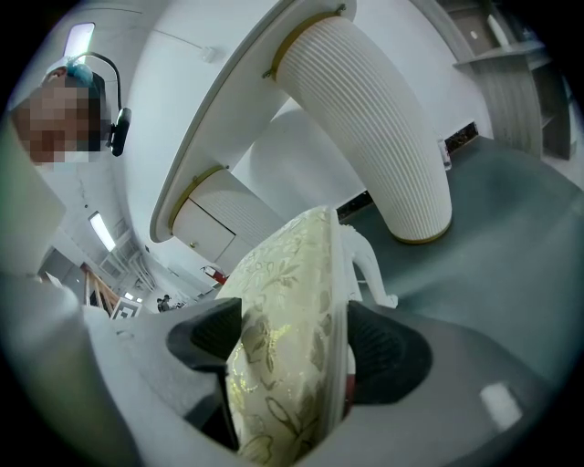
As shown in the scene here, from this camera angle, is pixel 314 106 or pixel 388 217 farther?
pixel 388 217

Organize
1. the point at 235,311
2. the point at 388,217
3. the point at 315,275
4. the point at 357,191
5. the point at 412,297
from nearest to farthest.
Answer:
the point at 235,311 < the point at 315,275 < the point at 412,297 < the point at 388,217 < the point at 357,191

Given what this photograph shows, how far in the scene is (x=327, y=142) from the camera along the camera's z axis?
650mm

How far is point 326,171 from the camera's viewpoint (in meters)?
0.755

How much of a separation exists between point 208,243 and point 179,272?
3207mm

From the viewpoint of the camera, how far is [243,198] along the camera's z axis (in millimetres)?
555

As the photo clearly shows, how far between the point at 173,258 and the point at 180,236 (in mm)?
2504

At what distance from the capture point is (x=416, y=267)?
0.385 meters

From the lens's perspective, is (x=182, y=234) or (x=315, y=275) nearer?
(x=315, y=275)

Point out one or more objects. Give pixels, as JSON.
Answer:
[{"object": "seat", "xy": [287, 357]}]

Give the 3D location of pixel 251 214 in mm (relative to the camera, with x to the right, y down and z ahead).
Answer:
(-170, -62, 553)

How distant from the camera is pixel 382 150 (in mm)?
275

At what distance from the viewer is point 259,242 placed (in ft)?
1.833

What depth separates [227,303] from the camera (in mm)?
70

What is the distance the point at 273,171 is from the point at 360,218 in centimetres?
60.3

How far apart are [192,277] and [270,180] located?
297.5cm

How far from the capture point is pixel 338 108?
0.249 m

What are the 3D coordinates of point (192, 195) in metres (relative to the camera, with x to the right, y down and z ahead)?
(-0.364, -0.125, 0.433)
